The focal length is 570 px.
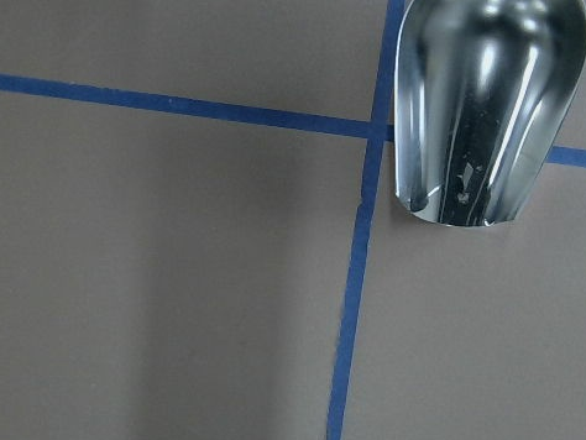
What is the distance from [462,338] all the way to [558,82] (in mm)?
155

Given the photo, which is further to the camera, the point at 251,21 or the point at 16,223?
the point at 16,223

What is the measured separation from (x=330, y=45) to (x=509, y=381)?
227 millimetres

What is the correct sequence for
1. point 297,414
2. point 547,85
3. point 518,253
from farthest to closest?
point 297,414, point 518,253, point 547,85

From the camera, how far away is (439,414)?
0.34 m

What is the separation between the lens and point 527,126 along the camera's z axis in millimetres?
300

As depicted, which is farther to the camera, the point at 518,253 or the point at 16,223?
the point at 16,223

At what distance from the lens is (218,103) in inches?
13.66

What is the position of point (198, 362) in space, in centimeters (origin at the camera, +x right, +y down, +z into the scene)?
(-5.8, 8.8, 35.9)

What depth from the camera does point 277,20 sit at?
34.0 centimetres

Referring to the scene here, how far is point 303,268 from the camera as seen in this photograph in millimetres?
347

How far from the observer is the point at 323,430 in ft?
1.16

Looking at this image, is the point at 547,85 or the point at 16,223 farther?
the point at 16,223

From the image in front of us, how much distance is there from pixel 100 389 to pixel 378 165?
222 mm

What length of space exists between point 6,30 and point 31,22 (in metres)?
0.02

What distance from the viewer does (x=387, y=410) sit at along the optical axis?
347 mm

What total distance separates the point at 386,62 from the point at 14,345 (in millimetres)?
289

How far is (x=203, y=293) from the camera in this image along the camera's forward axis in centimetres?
35.5

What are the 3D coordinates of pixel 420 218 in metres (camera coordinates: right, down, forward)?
(0.074, -0.001, 0.325)

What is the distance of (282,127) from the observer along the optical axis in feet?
1.13

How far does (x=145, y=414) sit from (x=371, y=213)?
0.19m

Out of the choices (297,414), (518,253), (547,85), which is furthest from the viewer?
(297,414)

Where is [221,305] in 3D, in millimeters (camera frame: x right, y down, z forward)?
(-43, 53, 355)
